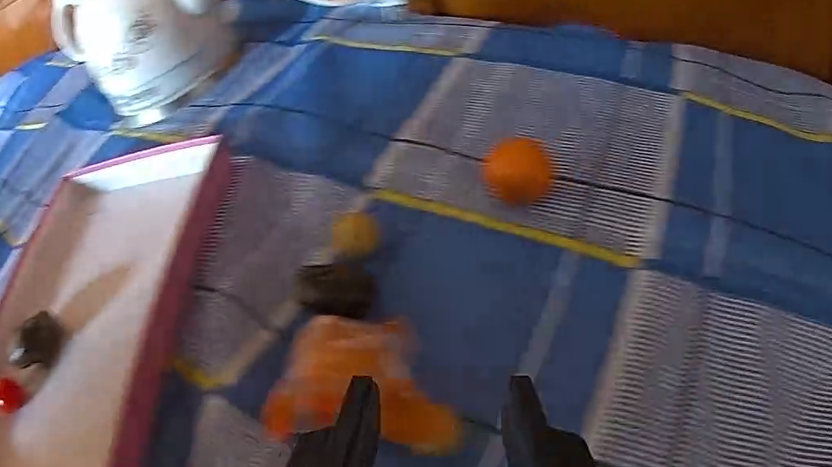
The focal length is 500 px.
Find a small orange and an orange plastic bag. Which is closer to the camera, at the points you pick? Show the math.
Small orange: at (520, 175), depth ~ 27.1 cm
Orange plastic bag: at (330, 351), depth ~ 19.5 cm
Compare the depths: 19.5 < 27.1
Closer to the camera: orange plastic bag
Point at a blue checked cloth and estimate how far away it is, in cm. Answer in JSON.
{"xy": [773, 292], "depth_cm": 22.8}
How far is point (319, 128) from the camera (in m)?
0.35
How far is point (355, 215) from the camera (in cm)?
28.1
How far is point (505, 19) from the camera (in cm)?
43.9
